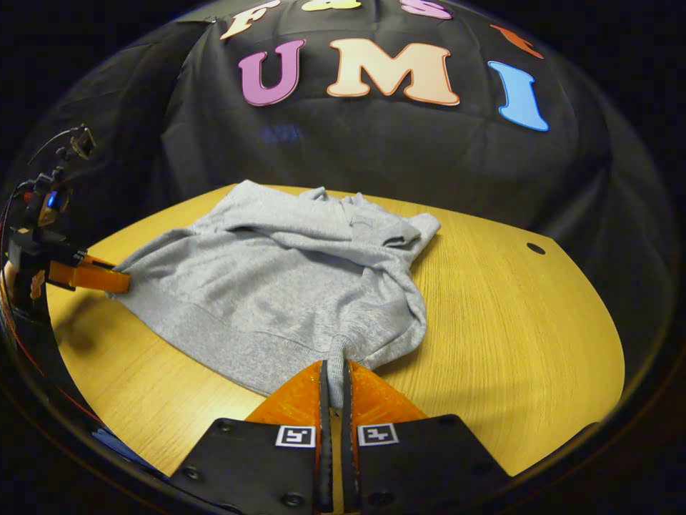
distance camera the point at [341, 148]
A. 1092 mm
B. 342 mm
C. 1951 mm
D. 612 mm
D.
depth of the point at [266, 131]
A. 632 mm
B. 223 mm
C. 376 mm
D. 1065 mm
A.
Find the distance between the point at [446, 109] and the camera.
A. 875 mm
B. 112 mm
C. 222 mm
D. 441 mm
D.
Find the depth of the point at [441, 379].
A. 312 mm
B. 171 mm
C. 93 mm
B.
